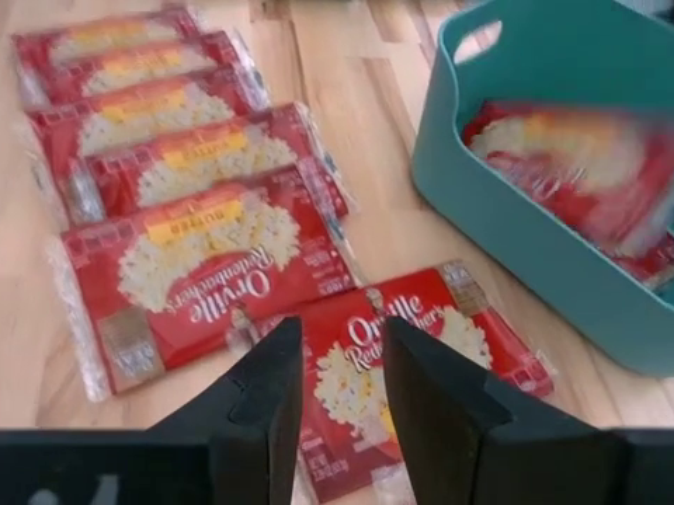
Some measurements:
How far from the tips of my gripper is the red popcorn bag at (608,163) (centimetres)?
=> 29.2 centimetres
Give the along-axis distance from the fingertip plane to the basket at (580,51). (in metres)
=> 0.299 metres
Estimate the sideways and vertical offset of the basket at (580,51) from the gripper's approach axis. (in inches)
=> Right by 8.2 inches, then up by 3.2 inches
